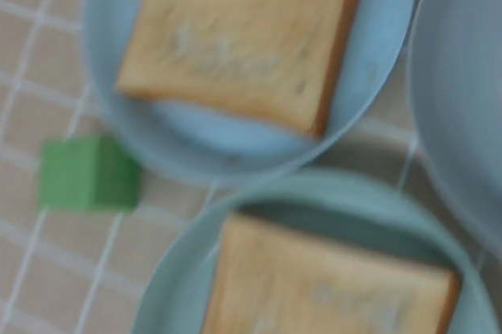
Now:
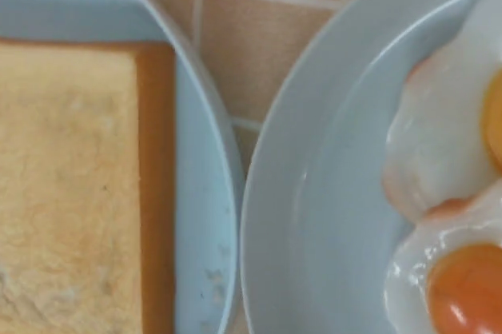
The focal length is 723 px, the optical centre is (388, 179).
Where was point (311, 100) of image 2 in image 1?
out of view
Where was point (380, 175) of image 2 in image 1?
out of view
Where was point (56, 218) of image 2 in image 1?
[276, 8]
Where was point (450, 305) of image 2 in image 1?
out of view
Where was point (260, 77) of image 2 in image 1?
out of view
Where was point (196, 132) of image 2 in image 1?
out of view
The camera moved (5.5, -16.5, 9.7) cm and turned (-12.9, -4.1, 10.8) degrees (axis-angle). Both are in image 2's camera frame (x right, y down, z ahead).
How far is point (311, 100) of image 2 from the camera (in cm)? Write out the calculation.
In image 1: out of view, so can't triangulate
Depth by eye ≈ 19.8 cm
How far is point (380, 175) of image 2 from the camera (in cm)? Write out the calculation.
In image 1: out of view, so can't triangulate
Depth by eye ≈ 20.7 cm
